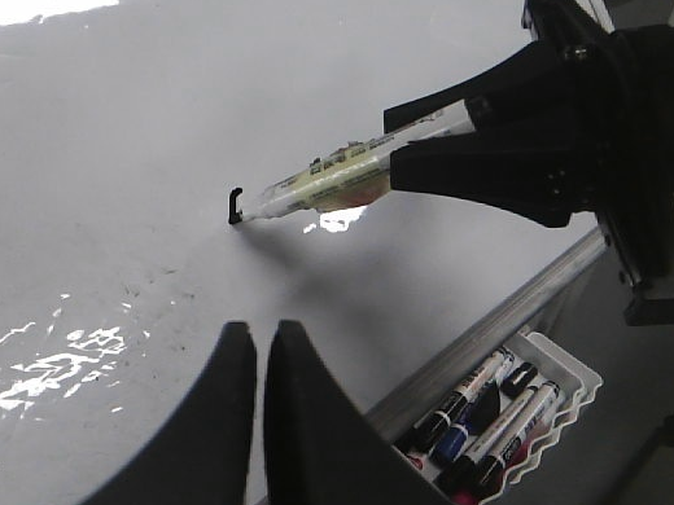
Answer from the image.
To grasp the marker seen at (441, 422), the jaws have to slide right.
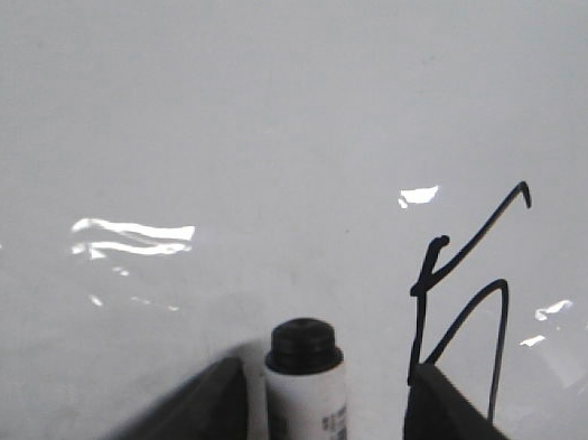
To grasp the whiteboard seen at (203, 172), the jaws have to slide left.
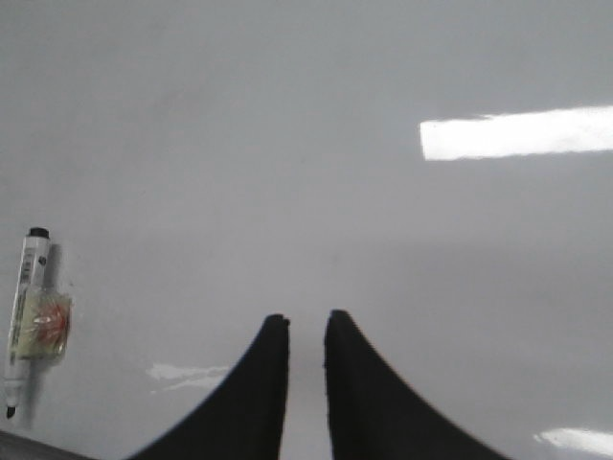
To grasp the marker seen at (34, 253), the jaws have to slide left.
